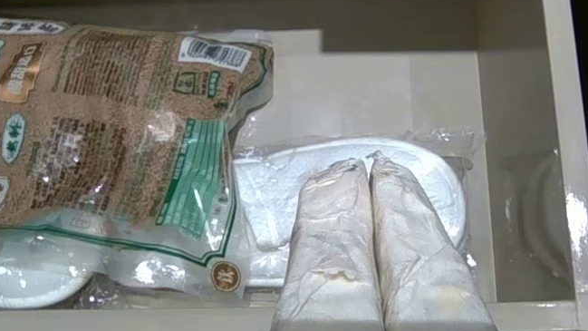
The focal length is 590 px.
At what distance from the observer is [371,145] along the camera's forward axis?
42.1 centimetres

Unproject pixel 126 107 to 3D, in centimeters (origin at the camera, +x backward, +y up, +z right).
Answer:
(-43.3, 4.1, -12.1)

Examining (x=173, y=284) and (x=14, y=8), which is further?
(x=14, y=8)

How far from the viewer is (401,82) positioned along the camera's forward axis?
475mm

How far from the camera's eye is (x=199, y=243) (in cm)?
39.4

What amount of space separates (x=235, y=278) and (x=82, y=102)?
172mm

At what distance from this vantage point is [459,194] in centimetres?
40.2

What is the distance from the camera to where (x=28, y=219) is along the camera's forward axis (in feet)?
1.323

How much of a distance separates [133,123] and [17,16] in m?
0.167

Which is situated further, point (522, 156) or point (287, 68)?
point (287, 68)

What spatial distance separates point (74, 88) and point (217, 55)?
107 millimetres

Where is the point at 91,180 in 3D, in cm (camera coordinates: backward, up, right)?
(-41.0, -1.2, -13.9)

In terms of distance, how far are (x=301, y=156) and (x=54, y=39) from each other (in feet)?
0.682

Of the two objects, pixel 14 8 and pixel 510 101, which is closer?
pixel 510 101

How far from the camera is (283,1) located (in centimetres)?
50.4

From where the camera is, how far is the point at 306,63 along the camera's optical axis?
1.599 ft

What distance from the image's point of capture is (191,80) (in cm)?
44.3

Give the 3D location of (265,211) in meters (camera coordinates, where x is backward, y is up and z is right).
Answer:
(-0.412, -0.034, -0.019)

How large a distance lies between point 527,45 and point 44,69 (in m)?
0.336

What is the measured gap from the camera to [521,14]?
14.13 inches

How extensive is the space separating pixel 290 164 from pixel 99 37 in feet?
0.580
